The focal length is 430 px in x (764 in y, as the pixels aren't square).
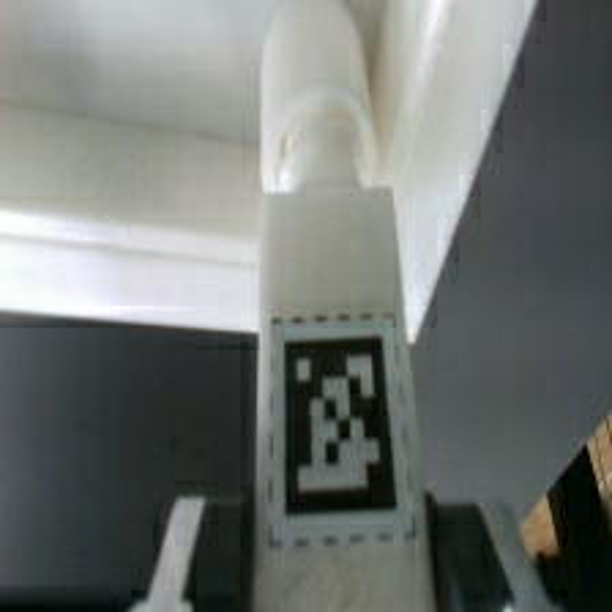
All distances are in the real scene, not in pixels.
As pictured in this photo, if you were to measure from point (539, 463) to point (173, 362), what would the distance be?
23.8cm

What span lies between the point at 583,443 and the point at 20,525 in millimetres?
375

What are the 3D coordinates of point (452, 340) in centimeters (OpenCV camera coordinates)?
(7.1, 1.1, 21.7)

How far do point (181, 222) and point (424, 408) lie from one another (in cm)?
16.3

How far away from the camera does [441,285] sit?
19.7cm

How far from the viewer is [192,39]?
0.129m

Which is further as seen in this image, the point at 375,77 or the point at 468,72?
the point at 375,77

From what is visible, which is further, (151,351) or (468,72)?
(151,351)

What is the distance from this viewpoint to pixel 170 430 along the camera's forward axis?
245mm

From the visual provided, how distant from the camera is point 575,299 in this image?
207 mm

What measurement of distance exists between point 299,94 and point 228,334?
113 mm

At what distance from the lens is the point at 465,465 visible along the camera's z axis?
283mm

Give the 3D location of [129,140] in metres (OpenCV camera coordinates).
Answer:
(-0.057, -0.029, 0.138)

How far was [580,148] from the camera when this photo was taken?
164 millimetres

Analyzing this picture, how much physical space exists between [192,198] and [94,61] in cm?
3.7

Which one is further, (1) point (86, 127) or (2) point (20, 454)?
(2) point (20, 454)

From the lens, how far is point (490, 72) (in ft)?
0.361

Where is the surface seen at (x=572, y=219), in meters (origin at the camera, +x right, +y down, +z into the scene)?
(0.110, -0.019, 0.182)

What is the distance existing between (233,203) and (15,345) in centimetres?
13.2

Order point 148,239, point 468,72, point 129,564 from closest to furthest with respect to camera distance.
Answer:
point 468,72 → point 148,239 → point 129,564

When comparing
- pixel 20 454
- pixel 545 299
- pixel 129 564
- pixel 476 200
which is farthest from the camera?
pixel 129 564

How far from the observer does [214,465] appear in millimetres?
268

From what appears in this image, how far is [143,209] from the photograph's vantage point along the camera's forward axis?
0.130 m
